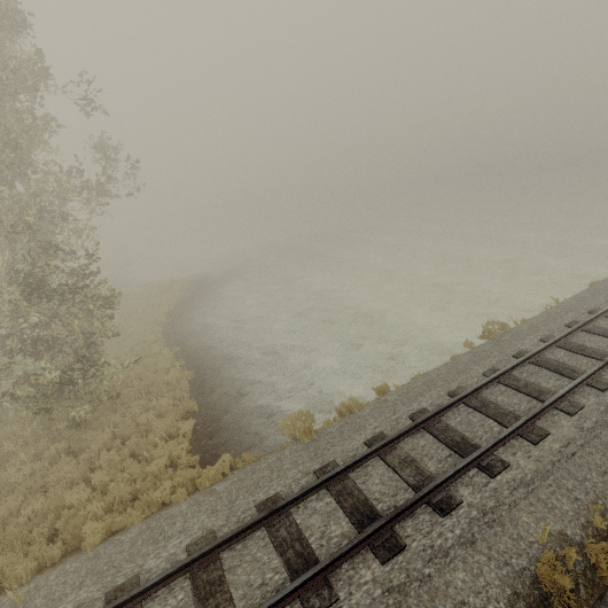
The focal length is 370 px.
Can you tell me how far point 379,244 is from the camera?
32538 millimetres

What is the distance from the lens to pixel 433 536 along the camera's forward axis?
660 centimetres

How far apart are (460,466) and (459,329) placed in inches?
361

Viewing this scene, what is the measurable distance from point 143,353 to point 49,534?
857 centimetres

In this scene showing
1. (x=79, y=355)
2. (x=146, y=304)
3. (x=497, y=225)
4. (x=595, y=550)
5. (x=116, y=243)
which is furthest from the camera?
(x=116, y=243)

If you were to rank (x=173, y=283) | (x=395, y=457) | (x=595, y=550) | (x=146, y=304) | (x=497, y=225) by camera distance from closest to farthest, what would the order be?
(x=595, y=550) < (x=395, y=457) < (x=146, y=304) < (x=173, y=283) < (x=497, y=225)

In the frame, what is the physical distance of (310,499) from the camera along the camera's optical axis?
7.89 m

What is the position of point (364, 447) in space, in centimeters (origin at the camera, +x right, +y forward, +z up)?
(146, 890, -342)

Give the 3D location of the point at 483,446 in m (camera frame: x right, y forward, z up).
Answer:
(3.88, 7.85, -3.06)

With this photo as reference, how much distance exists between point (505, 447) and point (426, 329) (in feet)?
27.9

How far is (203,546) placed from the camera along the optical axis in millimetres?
7380

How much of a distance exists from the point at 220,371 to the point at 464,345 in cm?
966

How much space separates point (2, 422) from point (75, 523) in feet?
24.4

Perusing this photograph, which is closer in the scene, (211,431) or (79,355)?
(211,431)

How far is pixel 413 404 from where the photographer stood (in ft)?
33.0

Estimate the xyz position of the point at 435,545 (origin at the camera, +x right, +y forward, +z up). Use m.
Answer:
(2.30, 6.48, -4.17)

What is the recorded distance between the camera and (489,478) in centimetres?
738

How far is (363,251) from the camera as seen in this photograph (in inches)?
1225

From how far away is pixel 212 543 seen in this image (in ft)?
23.6

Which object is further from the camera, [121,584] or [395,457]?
[395,457]

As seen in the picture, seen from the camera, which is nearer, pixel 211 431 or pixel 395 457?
pixel 395 457
